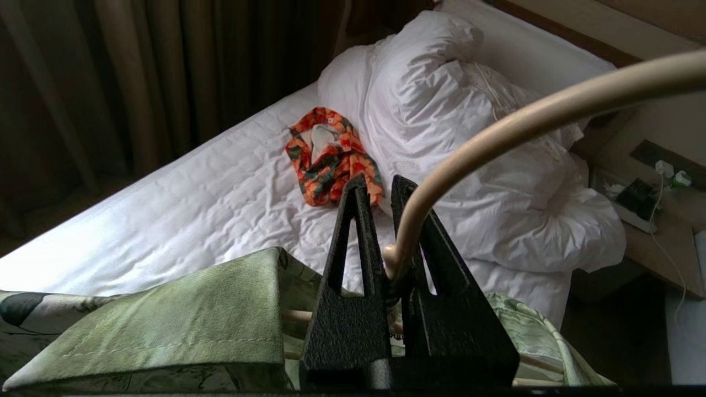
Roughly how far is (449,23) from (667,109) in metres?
1.004

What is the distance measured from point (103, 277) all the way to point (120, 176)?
3.925 ft

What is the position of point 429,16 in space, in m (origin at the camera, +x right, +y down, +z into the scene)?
(0.239, -0.577, 1.121)

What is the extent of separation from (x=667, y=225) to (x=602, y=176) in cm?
32.5

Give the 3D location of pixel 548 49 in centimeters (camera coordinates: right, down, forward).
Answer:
(65.6, -50.6, 119.1)

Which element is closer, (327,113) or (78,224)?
(78,224)

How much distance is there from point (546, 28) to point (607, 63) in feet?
0.765

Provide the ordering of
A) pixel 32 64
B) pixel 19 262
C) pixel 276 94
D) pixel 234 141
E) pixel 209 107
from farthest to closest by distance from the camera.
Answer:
pixel 276 94 → pixel 209 107 → pixel 32 64 → pixel 234 141 → pixel 19 262

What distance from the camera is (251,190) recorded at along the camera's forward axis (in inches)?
40.88

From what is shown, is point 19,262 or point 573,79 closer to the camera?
point 19,262

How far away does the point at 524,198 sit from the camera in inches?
38.43

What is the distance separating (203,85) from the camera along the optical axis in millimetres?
1655

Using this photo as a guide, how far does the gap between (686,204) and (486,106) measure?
4.013ft

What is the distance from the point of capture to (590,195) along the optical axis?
1.154m

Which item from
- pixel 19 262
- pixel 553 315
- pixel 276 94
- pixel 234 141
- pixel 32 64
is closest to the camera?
pixel 19 262

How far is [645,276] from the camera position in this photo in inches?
61.95

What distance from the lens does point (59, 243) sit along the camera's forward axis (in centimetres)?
80.3

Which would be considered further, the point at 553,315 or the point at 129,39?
the point at 129,39

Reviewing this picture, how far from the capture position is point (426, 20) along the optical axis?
44.23 inches

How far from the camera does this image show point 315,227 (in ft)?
3.312

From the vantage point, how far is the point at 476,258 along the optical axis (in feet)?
3.406

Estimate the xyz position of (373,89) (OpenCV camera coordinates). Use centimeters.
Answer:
(6.0, -34.8, 112.9)

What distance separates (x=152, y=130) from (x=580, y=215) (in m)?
1.699
